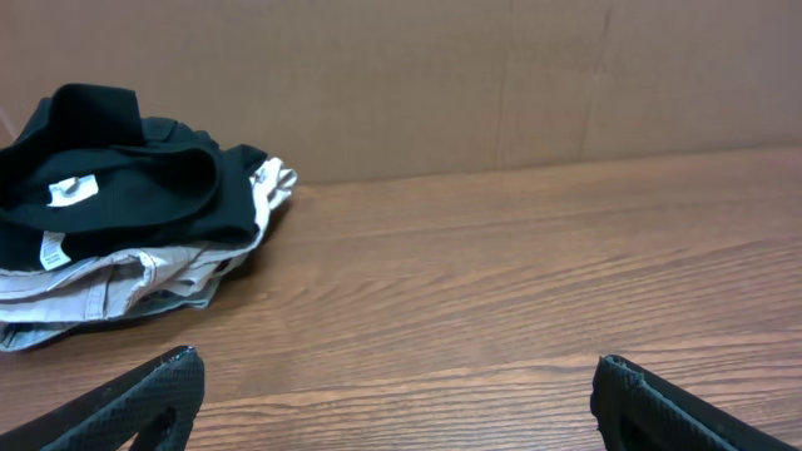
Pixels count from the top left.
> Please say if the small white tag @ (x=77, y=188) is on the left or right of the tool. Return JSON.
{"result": "left"}
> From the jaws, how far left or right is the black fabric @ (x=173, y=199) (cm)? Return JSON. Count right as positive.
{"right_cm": -17.5}
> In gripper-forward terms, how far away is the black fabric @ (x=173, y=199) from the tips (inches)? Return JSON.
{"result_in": 8.5}
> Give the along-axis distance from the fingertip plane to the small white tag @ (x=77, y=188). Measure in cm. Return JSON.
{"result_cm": 20.4}
